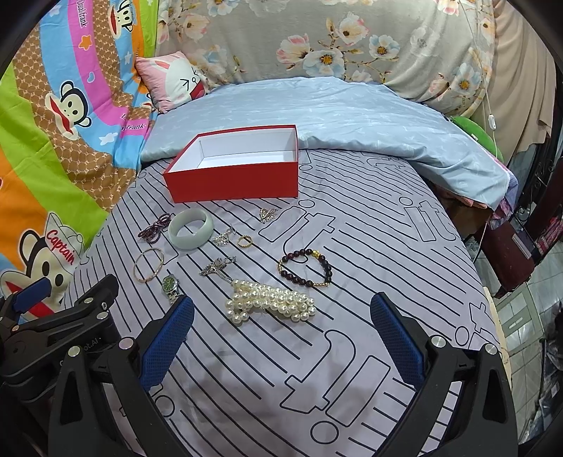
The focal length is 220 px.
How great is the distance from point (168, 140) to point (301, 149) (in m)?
0.374

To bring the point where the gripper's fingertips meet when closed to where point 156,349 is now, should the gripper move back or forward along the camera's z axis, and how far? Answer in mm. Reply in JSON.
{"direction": "back", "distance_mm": 61}

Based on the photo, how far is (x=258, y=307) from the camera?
231 mm

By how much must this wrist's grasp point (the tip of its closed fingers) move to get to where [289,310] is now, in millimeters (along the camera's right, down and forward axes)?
(6, 37, 80)

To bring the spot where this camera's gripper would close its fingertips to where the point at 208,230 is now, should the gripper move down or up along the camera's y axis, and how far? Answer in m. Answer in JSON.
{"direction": "up", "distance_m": 0.045}

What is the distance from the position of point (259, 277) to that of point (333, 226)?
129mm

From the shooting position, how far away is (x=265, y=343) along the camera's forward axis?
0.665 ft

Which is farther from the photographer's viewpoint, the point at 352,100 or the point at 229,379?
the point at 352,100

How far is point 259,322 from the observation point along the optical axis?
0.718ft

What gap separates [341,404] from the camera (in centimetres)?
15.4

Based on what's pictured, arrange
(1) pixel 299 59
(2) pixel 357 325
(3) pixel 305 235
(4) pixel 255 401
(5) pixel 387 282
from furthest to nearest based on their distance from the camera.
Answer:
(1) pixel 299 59 → (3) pixel 305 235 → (5) pixel 387 282 → (2) pixel 357 325 → (4) pixel 255 401

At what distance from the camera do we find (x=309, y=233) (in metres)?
0.300

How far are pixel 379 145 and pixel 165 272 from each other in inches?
19.78

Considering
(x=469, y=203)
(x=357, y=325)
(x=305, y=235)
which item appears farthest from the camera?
(x=469, y=203)

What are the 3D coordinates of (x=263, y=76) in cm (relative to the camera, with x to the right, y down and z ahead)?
(-10.7, -88.8, 96.6)

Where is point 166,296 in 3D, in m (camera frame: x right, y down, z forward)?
(-0.148, 0.076, 0.242)

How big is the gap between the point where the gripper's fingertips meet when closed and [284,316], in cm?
10.6

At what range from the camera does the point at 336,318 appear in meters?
0.216

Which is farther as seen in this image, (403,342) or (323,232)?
(323,232)

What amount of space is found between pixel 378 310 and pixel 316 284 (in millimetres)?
145

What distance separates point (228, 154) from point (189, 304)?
44.6cm

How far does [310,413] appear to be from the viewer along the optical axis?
0.491 ft

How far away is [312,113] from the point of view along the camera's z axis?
0.589m

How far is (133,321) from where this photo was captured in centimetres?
21.5

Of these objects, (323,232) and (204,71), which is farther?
(204,71)

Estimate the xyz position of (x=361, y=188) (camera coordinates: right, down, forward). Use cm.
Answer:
(13.9, -8.6, 36.4)

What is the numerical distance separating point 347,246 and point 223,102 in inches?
31.96
